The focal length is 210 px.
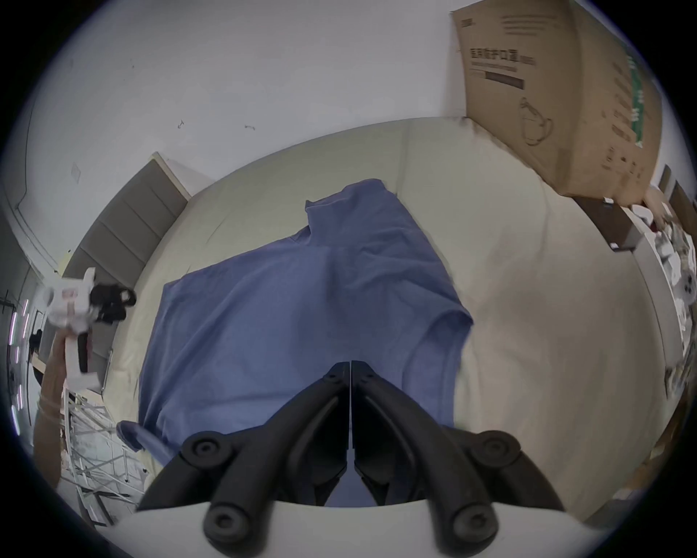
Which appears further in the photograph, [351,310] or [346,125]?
[346,125]

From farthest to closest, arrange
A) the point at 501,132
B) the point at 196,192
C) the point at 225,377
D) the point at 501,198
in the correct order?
the point at 196,192 > the point at 501,132 > the point at 501,198 > the point at 225,377

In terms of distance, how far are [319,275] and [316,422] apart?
231 mm

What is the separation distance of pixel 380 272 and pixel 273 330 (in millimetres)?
161

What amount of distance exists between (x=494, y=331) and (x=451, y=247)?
129mm

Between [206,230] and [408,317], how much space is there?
62.3cm

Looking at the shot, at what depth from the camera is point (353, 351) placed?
21.7cm

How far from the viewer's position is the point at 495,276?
22.4cm

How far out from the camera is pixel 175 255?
0.53 meters

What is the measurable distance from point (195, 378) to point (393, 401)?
0.34 m

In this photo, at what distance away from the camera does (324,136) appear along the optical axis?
2.346ft

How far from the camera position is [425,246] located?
0.27 metres

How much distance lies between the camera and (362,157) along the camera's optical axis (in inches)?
19.46

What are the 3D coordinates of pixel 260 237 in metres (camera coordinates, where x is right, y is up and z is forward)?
(-0.183, 0.089, 0.401)

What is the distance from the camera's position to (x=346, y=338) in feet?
0.75

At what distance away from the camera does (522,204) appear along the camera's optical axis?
0.27 metres

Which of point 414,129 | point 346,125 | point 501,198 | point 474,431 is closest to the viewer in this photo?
point 474,431

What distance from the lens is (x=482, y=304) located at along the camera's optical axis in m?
0.21

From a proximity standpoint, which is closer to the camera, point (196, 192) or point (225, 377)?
point (225, 377)

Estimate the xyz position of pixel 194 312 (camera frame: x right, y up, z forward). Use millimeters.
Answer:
(-303, -64, 328)

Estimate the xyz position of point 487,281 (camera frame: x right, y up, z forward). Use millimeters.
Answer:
(176, -2, 224)

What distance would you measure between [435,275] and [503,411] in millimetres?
178

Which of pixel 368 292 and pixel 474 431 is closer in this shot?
pixel 474 431
